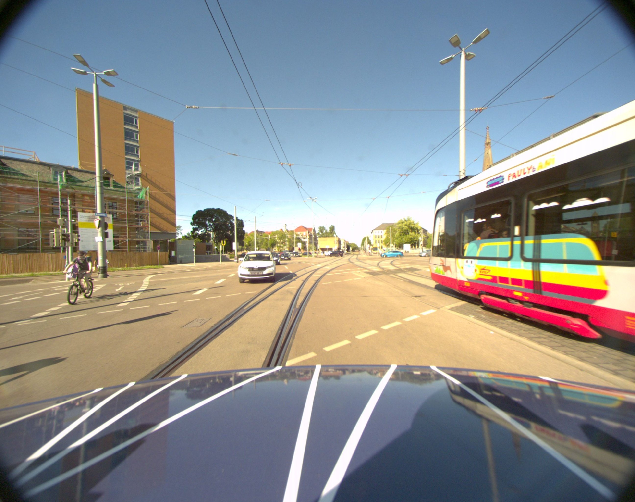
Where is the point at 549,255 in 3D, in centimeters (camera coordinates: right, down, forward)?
(373, 3, 361)

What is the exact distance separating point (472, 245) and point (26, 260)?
126ft

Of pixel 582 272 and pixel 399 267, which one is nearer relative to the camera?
pixel 582 272

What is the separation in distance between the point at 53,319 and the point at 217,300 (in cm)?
437

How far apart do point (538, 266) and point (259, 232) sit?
64.3 meters

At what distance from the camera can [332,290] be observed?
9652 millimetres

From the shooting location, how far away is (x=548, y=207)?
373 centimetres

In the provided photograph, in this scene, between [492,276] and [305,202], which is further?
[305,202]

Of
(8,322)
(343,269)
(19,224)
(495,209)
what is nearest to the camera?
(495,209)

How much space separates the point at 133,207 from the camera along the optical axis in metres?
33.2

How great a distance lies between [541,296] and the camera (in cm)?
375

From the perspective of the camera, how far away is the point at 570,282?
3.31m

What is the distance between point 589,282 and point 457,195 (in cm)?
351

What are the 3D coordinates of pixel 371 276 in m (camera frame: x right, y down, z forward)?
(3.31, 1.43, 14.04)

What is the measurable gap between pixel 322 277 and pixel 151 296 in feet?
28.0

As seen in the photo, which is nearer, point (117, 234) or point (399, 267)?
point (399, 267)

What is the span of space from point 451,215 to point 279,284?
8.19 m

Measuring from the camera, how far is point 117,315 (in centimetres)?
653

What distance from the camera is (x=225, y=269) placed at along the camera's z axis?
2283 cm

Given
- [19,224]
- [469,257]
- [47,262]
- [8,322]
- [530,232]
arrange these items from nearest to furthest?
[530,232], [469,257], [8,322], [47,262], [19,224]

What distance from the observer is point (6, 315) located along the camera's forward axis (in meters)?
7.07

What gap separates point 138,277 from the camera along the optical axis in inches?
662

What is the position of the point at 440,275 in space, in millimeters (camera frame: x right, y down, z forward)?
(3857, 703, 7078)
